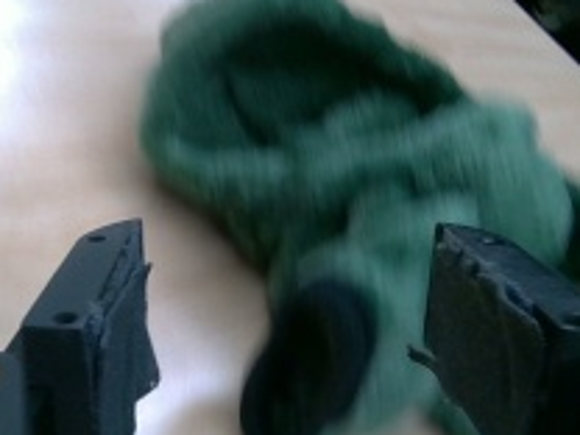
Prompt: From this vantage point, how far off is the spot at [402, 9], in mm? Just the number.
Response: 414

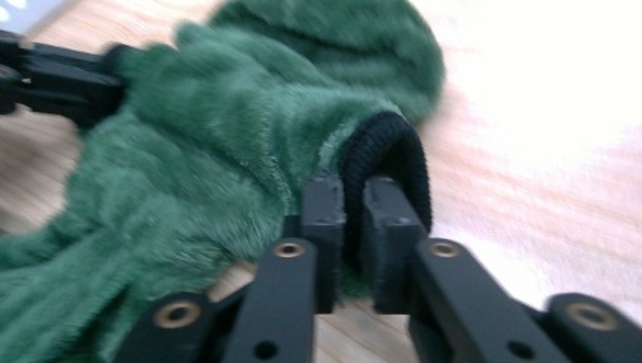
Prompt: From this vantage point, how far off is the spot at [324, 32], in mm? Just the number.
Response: 149

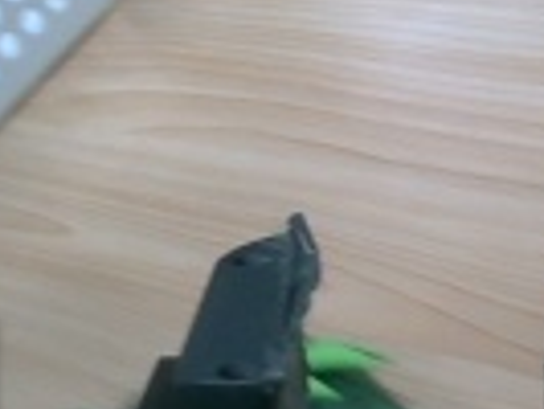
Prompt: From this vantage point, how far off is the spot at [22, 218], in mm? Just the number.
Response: 315

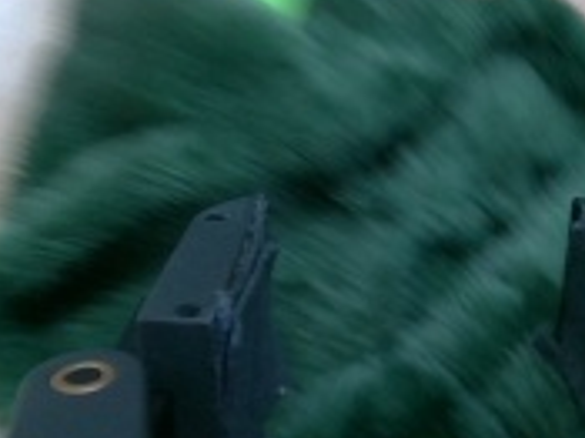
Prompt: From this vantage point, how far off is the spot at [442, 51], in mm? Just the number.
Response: 152

